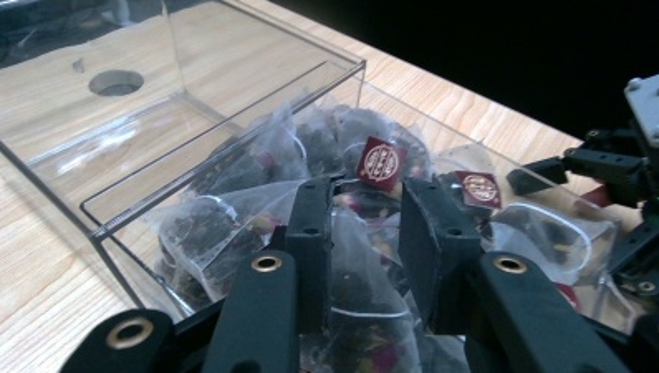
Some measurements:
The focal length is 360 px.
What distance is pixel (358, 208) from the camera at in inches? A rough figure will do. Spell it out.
Six inches.

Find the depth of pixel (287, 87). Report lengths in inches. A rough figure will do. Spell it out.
Seven inches.

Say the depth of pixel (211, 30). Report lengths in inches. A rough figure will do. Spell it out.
Ten inches.

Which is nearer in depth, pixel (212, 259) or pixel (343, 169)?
Pixel (212, 259).

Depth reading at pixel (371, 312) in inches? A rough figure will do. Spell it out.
Four inches.

